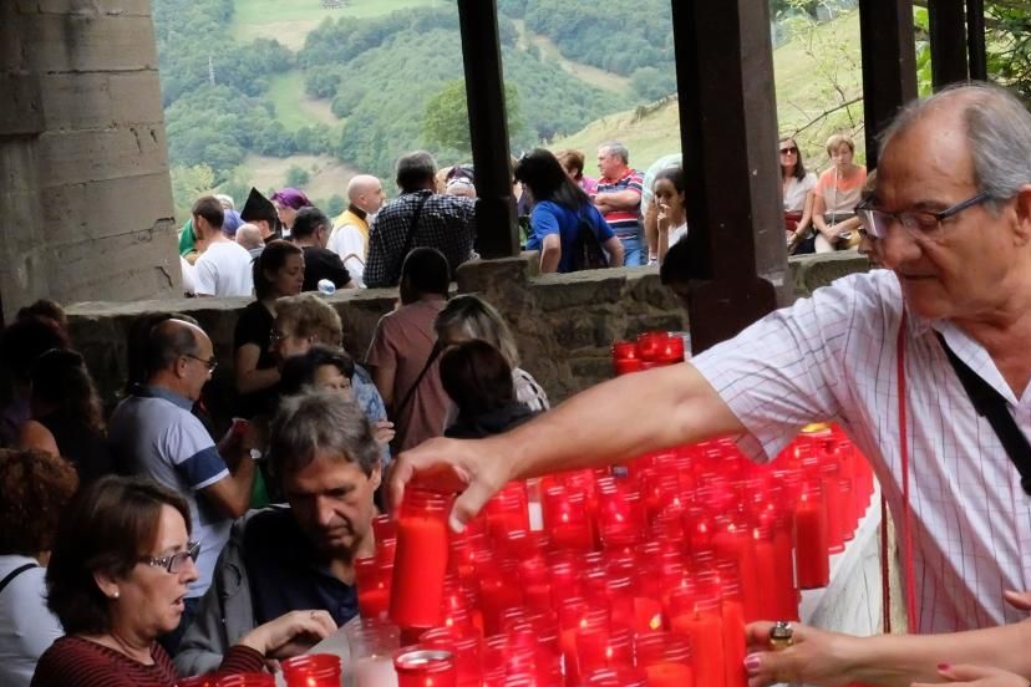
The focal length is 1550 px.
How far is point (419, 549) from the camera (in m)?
2.50
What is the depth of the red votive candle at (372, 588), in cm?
308.6
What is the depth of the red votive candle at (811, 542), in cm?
346.1
